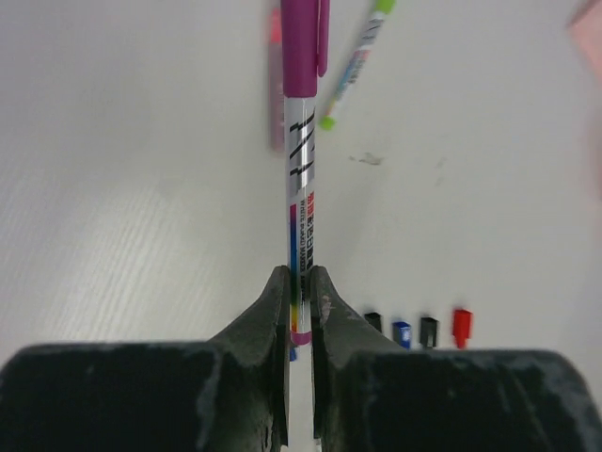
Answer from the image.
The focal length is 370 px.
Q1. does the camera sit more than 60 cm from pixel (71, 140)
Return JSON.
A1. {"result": false}

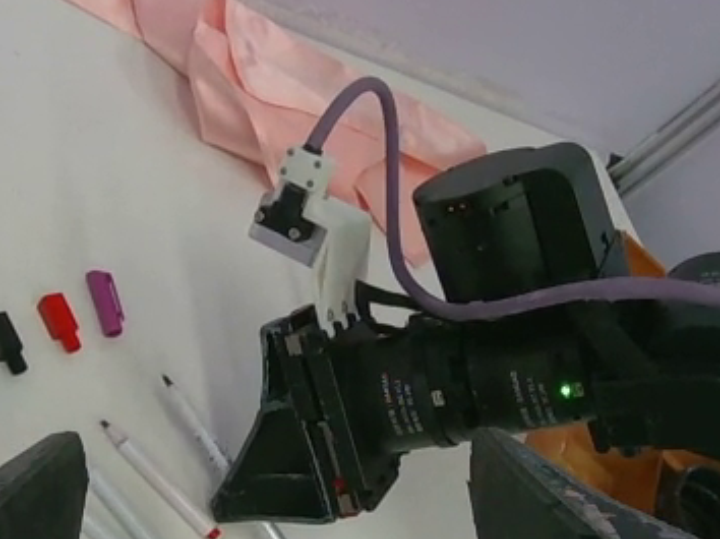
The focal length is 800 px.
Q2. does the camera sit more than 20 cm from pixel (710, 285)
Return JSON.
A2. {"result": true}

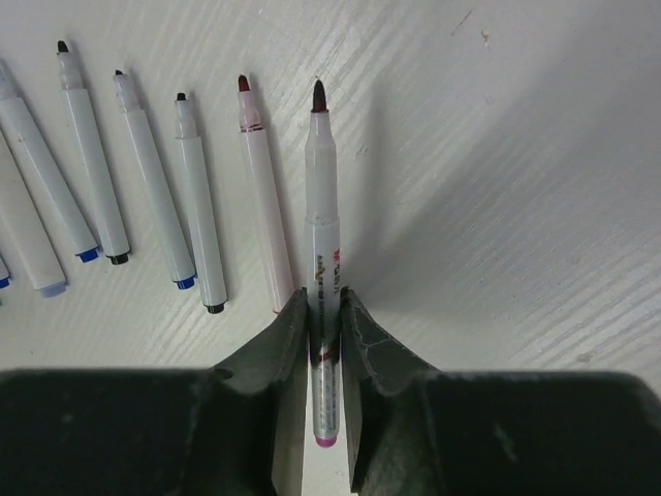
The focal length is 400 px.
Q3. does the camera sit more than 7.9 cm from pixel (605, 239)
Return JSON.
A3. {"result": true}

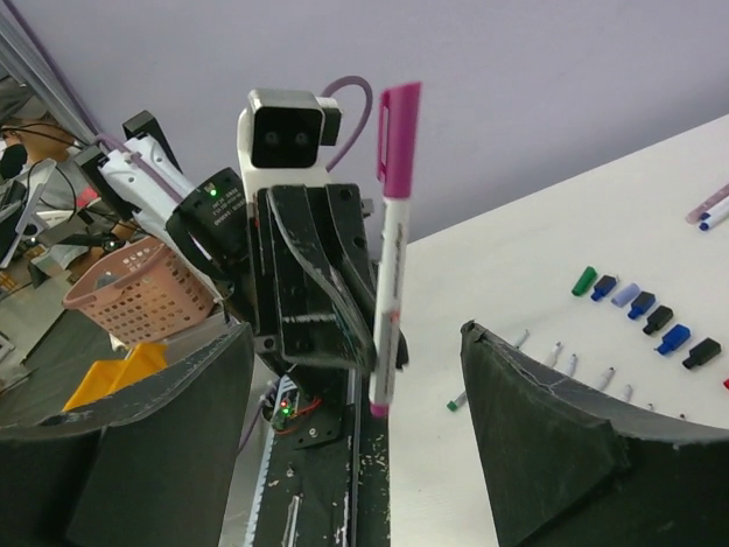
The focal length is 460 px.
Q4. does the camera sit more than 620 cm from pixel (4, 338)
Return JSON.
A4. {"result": false}

